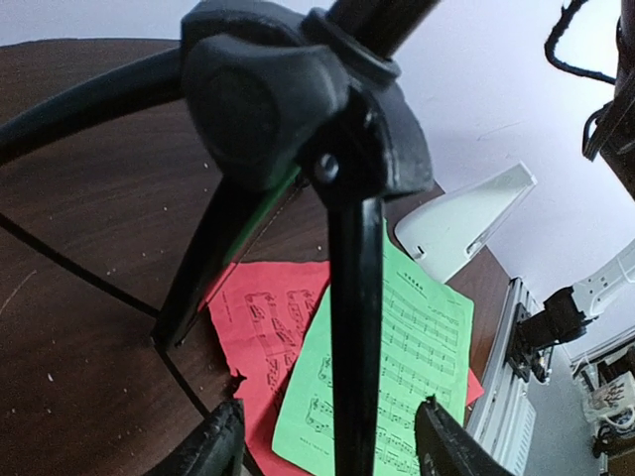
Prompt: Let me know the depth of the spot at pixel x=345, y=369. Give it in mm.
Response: Somewhere near 90 millimeters.

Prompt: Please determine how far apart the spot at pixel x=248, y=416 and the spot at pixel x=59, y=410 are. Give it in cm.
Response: Best guess: 13.0 centimeters.

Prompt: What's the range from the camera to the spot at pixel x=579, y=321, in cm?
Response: About 42.0 centimeters.

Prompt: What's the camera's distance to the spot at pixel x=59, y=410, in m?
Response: Somewhere near 0.141 meters.

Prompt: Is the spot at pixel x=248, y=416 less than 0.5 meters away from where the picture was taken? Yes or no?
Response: Yes

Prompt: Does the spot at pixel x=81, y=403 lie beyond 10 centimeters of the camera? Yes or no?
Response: Yes

